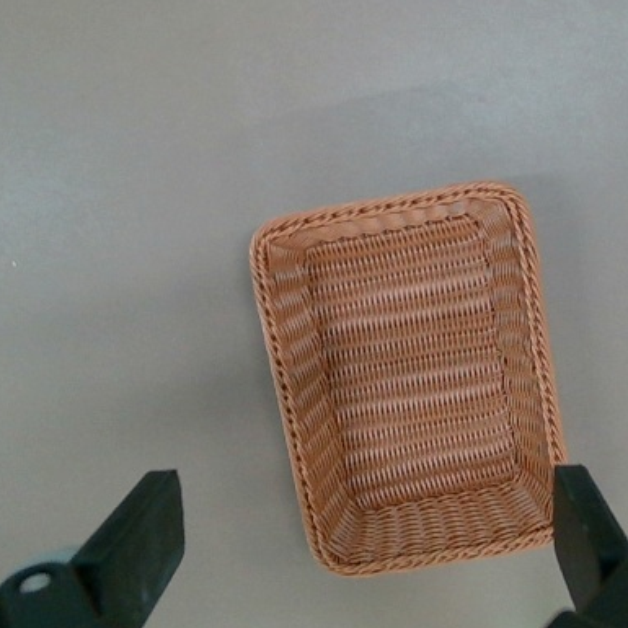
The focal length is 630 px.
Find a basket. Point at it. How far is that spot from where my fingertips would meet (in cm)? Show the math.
Where the fingertips would meet: pixel (368, 478), depth ≈ 16.4 cm
Basket: pixel (400, 307), depth ≈ 60.3 cm
Forward = object depth - fingertip depth = 60.3 - 16.4 = 43.9 cm
Right of the fingertips ≈ 0.2 cm
Down from the fingertips ≈ -0.4 cm
Total distance = √(forward² + right² + down²) = √(43.9² + 0.2² + (-0.4)²) = 43.9 cm
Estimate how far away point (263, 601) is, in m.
0.65
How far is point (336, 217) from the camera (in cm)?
55.3
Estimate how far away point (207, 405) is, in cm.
62.2
